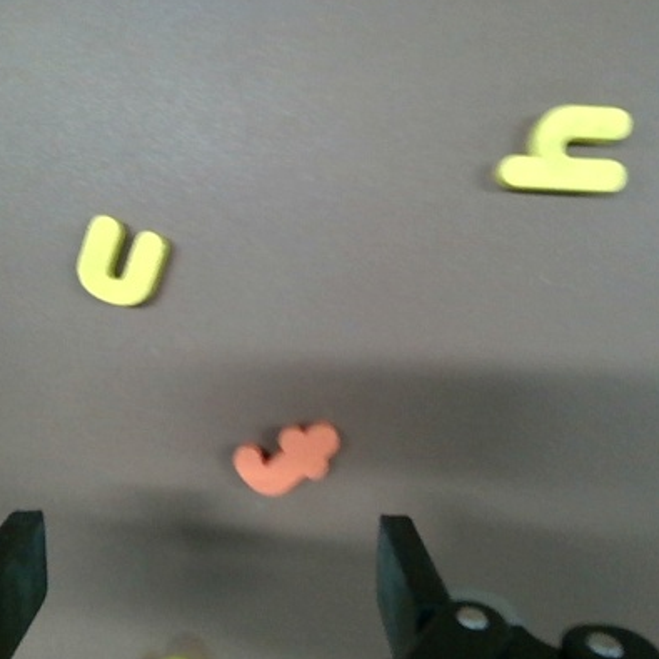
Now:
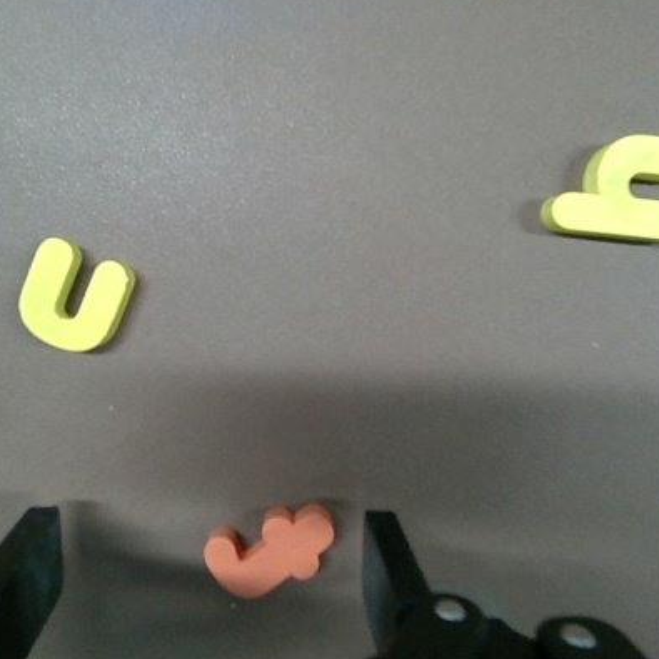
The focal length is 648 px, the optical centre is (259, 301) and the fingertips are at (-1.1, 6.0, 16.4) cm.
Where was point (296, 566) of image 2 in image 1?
[310, 469]
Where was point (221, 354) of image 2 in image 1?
[240, 303]
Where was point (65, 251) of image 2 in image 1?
[112, 226]
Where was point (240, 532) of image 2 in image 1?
[262, 445]
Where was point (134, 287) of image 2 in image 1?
[168, 253]
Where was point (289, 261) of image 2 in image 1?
[292, 225]
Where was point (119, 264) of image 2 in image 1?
[155, 234]
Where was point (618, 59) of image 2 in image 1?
[552, 41]
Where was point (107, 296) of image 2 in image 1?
[147, 260]
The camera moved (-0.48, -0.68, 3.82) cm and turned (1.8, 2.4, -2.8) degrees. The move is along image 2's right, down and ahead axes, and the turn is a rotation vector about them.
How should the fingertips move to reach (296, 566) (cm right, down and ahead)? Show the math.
In image 1: (310, 469)
Lens distortion: small
Corrected for the turn = (310, 469) rotated by (-1.8, -2.4, 2.8) degrees = (274, 492)
Disparity in y = 492 − 566 = -74 px
Pixels from centre = 492 − 301 = 191 px
Depth = (focal length × move down − pixels from centre × move ahead) / disparity = (648 × (-0.68) − 191 × 3.82) / (-74) = (-440.64 − 729.62) / (-74) = -1170.26 / (-74) = 15.8 cm
Right of the camera = (x − centre x) × depth / focal length = (296 − 259) × 15.8 / 648 = 0.9 cm
Down from the camera = (y − centre y) × depth / focal length = (566 − 301) × 15.8 / 648 = 6.5 cm
Offset = (right, down, depth) − fingertips = (0.9, 6.5, 15.8) − (-1.1, 6.0, 16.4) = (2.0, 0.5, -0.6) cm
Between the fingers? yes
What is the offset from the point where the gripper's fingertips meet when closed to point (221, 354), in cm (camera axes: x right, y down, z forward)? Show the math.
In image 1: (240, 303)
Lens distortion: small
Corrected for the turn = (240, 303) rotated by (-1.8, -2.4, 2.8) degrees = (212, 322)
Disparity in y = 322 − 354 = -32 px
Pixels from centre = 322 − 301 = 21 px
Depth = (focal length × move down − pixels from centre × move ahead) / disparity = (648 × (-0.68) − 21 × 3.82) / (-32) = (-440.64 − 80.22) / (-32) = -520.86 / (-32) = 16.3 cm
Right of the camera = (x − centre x) × depth / focal length = (221 − 259) × 16.3 / 648 = -1.0 cm
Down from the camera = (y − centre y) × depth / focal length = (354 − 301) × 16.3 / 648 = 1.3 cm
Offset = (right, down, depth) − fingertips = (-1.0, 1.3, 16.3) − (-1.1, 6.0, 16.4) = (0.1, -4.7, -0.1) cm
Between the fingers? no
